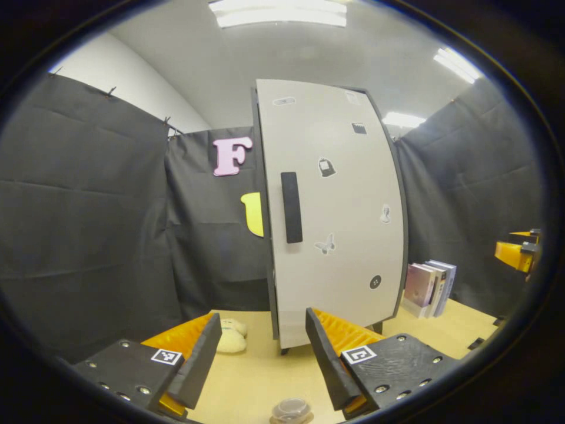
### how far away is the cabinet door at 335,205 from the camera in this shot
[mm]
368

### how far away is point 279,102 from the camera in this shot
[mm]
368

### how far away is point 214,174 from the camera in this shot
[mm]
1234

### how far away is point 202,155 from the camera in this shot
[mm]
1263

### how far away is point 148,176 from the camera in this shot
[mm]
946

### how far away is point 158,112 from the camera in this shot
[mm]
1493

### Please report the distance between the lens and point 253,210. [mm]
1180

### Depth estimate for point 225,310, please. [mm]
985

